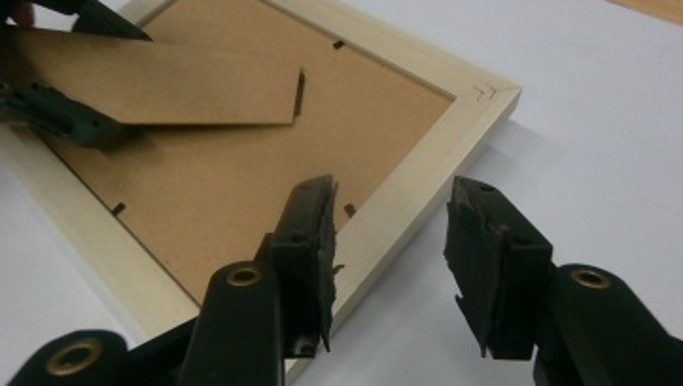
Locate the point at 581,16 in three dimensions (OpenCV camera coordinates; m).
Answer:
(0.177, -0.130, 0.296)

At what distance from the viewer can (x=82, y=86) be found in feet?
0.688

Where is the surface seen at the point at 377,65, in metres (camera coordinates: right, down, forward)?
(0.021, -0.074, 0.238)

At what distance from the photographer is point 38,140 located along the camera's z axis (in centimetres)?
23.8

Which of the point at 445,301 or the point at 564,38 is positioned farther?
the point at 564,38

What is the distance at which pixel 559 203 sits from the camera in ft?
0.702

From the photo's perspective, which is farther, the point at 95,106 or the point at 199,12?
the point at 199,12

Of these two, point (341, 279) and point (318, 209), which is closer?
point (318, 209)

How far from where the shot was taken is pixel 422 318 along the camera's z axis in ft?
0.615

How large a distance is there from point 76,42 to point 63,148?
60 millimetres

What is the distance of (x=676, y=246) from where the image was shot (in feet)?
0.642

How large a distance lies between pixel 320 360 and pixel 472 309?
0.115 meters

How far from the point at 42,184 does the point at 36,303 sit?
0.062 m

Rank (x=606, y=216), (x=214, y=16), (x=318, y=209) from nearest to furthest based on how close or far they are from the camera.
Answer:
(x=318, y=209) → (x=606, y=216) → (x=214, y=16)

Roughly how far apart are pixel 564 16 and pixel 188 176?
0.285 metres

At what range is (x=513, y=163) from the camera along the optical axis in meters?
0.230

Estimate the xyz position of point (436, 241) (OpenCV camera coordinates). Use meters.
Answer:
(0.048, 0.024, 0.208)

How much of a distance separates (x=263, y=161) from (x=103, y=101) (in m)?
0.085

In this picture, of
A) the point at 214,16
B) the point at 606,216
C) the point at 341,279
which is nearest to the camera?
the point at 341,279

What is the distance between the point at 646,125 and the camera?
0.777 feet

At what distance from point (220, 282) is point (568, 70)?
277mm

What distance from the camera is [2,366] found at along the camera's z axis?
7.53 inches

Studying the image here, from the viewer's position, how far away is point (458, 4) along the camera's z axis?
1.025ft
